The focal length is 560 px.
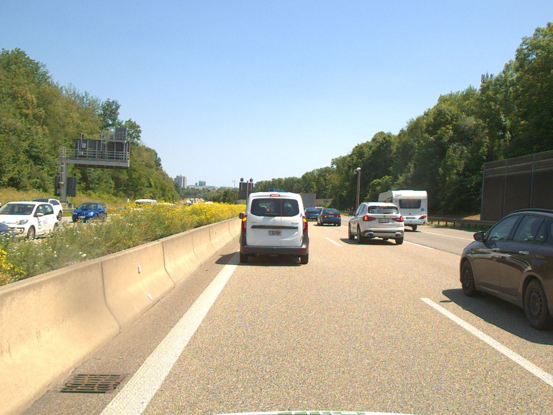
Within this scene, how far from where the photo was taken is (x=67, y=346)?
5.08 metres

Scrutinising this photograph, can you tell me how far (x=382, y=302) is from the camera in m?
8.81

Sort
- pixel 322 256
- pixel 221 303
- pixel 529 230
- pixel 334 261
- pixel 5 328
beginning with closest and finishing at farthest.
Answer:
pixel 5 328 → pixel 529 230 → pixel 221 303 → pixel 334 261 → pixel 322 256

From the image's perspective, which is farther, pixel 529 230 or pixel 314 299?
pixel 314 299

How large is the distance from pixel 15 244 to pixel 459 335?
547cm

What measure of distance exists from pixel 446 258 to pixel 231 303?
9.87m

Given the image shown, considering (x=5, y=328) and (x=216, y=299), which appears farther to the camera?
(x=216, y=299)

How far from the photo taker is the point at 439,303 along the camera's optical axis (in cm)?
884

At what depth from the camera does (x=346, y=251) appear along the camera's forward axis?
748 inches

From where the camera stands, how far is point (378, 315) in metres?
7.80

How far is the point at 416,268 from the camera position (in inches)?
543

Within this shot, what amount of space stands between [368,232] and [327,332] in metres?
15.8

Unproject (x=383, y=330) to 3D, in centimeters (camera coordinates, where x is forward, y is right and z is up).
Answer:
(687, 132, -144)

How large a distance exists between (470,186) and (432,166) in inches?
377

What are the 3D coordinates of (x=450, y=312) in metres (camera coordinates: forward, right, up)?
(8.11, 2.54, -1.46)

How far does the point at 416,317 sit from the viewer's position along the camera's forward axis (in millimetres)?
7759

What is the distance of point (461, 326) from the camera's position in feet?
23.6

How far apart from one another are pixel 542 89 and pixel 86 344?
4492 centimetres

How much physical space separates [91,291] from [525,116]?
4334 centimetres

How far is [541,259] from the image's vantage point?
704 centimetres

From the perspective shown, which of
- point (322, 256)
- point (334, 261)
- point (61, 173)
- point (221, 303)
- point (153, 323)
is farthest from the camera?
point (61, 173)

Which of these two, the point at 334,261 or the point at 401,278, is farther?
the point at 334,261

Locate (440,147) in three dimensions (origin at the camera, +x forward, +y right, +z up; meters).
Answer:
(76.67, 22.71, 7.86)
